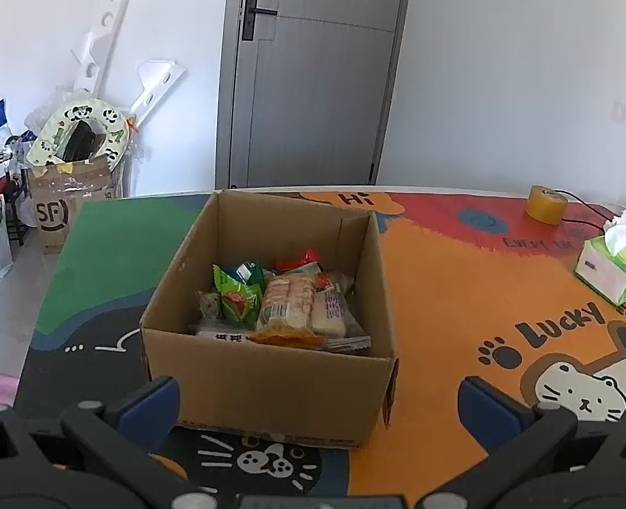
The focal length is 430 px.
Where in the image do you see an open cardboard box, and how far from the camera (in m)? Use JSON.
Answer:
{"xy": [267, 384], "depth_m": 0.251}

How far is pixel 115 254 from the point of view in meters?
0.477

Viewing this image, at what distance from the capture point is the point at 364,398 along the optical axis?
257 millimetres

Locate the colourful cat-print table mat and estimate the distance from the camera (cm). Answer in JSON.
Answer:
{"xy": [440, 297], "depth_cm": 48.0}

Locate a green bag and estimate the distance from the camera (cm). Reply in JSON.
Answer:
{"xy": [236, 297], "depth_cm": 32.4}

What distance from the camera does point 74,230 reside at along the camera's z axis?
515 millimetres

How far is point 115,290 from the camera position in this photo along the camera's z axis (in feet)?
1.371

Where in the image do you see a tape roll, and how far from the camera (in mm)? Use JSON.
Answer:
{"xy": [544, 204], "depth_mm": 728}

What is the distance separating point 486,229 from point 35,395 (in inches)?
25.92

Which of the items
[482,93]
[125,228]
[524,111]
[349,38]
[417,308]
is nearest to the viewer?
[417,308]

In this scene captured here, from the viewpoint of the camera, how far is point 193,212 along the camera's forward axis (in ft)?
1.937

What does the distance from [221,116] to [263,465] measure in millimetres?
1896

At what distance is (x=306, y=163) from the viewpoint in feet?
7.307

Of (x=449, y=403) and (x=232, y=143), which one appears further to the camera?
(x=232, y=143)

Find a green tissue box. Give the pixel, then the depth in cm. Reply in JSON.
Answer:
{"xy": [615, 274], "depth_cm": 49.9}

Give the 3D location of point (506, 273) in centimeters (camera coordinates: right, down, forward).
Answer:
(26.8, 2.3, 54.9)

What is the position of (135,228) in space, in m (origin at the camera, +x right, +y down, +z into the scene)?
(-0.236, -0.036, 0.535)

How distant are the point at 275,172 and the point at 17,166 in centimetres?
128.2

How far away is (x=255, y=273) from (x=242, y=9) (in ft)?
5.824

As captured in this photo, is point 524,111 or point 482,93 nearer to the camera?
point 524,111

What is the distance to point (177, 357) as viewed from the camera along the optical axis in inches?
9.63

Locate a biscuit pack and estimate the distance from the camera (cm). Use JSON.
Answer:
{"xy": [288, 306], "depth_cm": 29.4}

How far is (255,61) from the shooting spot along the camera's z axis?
73.29 inches
